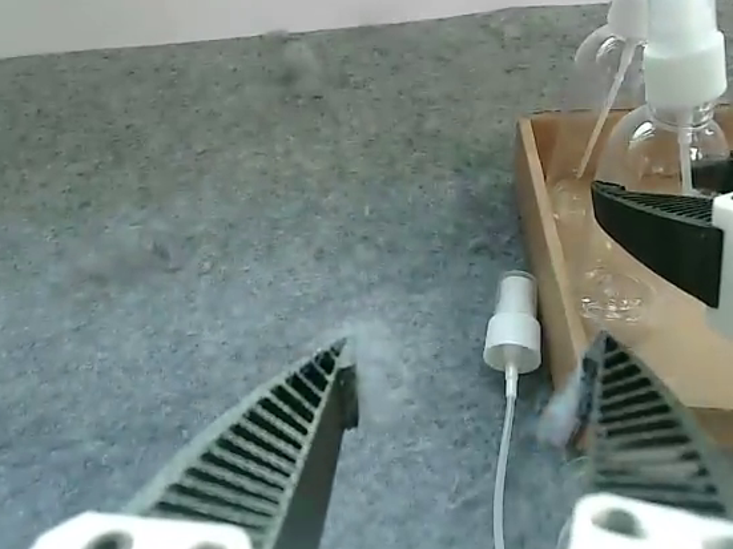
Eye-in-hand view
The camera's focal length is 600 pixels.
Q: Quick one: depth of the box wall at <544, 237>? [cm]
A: About 24.4 cm from the camera.
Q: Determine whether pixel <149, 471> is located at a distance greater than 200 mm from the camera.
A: yes
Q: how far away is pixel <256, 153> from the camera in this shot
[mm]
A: 346 mm or so.
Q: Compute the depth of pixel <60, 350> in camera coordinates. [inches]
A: Maybe 10.8 in.
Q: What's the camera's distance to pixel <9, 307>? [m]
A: I'd estimate 0.290 m.
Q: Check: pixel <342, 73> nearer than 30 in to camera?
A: yes
